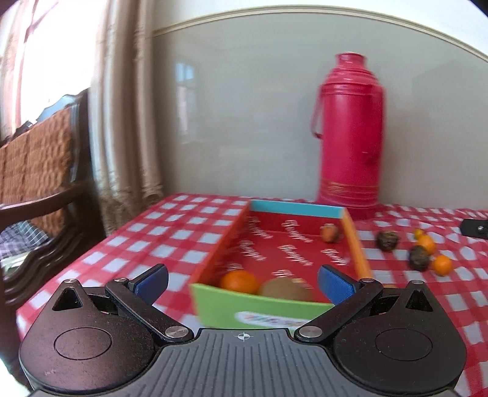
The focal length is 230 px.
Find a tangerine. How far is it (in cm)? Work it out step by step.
Pixel: (239, 282)
Opposite edges: (222, 277), (259, 284)
Apparent size = sqrt((259 - 222)^2 + (284 - 277)^2) = 38 px
Real size ≈ 4.0 cm
Depth = focal length * real size / apparent size = 230 * 4.0 / 38 = 24.2 cm
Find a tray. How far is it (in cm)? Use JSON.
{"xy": [358, 253], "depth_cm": 23.6}
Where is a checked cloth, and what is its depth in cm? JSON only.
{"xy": [183, 235], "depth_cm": 40.6}
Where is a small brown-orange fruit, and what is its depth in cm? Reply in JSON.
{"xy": [329, 233], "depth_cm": 35.9}
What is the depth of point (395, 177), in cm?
52.4
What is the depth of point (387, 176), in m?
0.529
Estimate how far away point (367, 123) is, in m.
0.365
